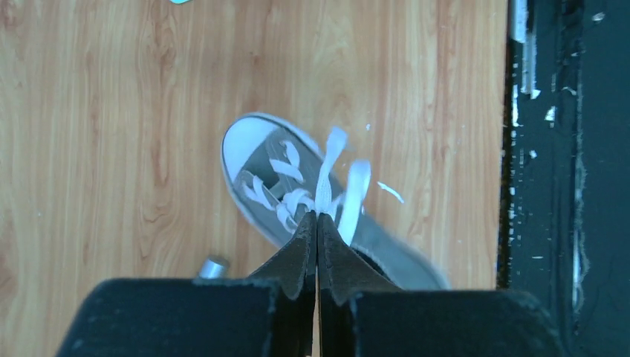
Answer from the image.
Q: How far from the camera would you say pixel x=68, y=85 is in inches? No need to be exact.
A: Approximately 14 inches
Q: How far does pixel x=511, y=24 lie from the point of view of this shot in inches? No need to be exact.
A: Approximately 13 inches
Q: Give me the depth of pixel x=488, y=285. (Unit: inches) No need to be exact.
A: Approximately 13 inches
